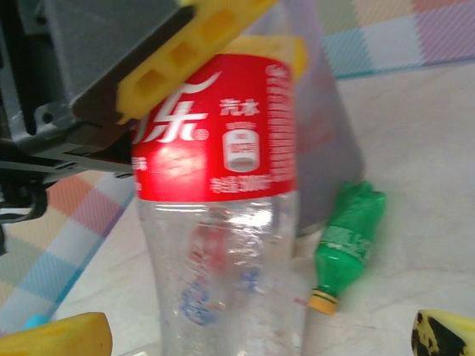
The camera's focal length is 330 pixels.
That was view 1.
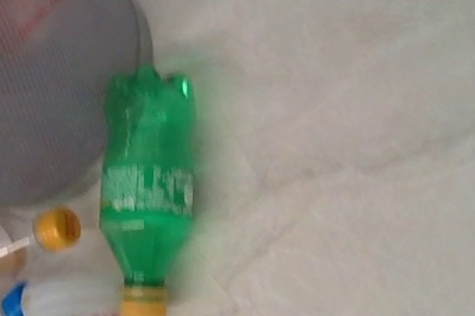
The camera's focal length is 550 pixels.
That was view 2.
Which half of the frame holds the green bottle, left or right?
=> Left.
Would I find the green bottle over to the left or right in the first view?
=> Right.
